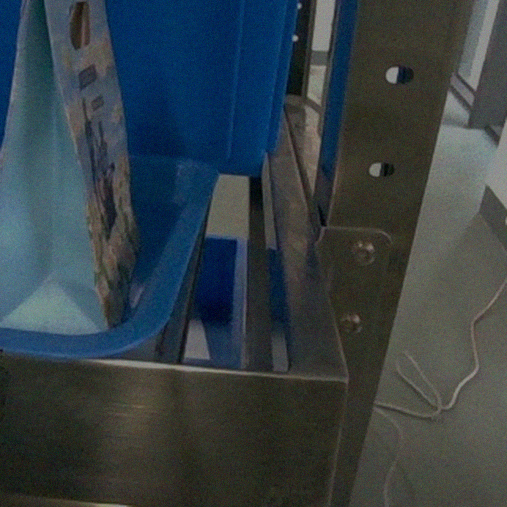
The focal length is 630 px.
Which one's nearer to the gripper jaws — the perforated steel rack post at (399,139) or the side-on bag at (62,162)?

The side-on bag is the closer one.

